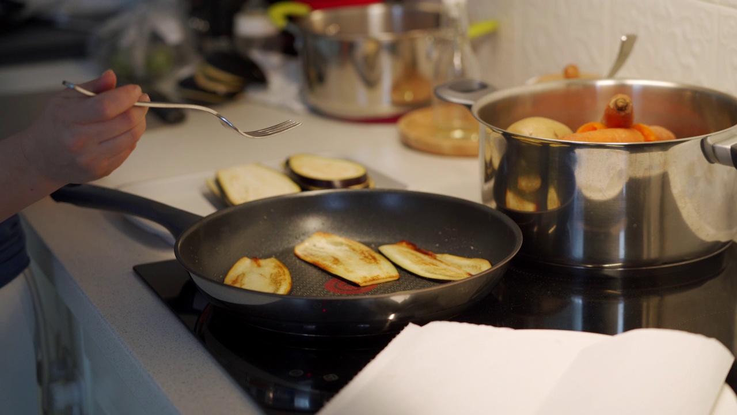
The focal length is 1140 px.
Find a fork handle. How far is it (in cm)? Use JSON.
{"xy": [142, 102], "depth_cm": 84.3}
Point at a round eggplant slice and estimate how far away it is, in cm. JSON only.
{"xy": [325, 172], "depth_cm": 114.6}
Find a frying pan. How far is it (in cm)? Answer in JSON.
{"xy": [310, 280], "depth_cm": 94.3}
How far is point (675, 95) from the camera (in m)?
1.01
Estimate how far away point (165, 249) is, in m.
1.04
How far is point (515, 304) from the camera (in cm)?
89.2
